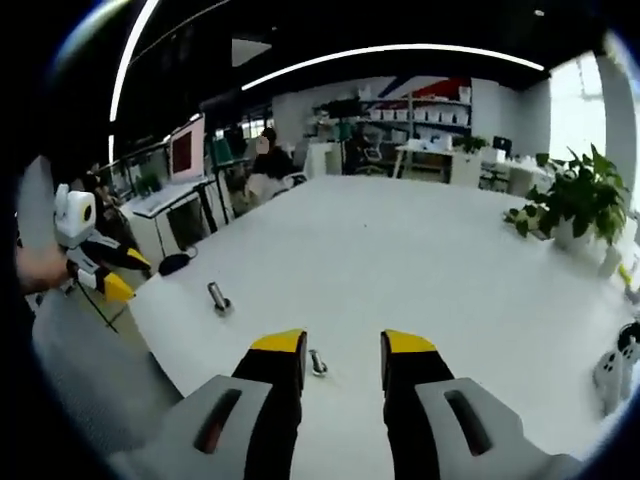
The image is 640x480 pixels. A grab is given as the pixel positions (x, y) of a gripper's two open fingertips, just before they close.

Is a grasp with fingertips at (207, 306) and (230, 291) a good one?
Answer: Yes

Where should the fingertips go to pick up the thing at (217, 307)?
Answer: [[204, 304], [232, 291]]

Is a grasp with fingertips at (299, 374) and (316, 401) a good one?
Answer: No

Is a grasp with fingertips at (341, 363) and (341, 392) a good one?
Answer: No

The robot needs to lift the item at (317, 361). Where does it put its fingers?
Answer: [[298, 360], [336, 364]]

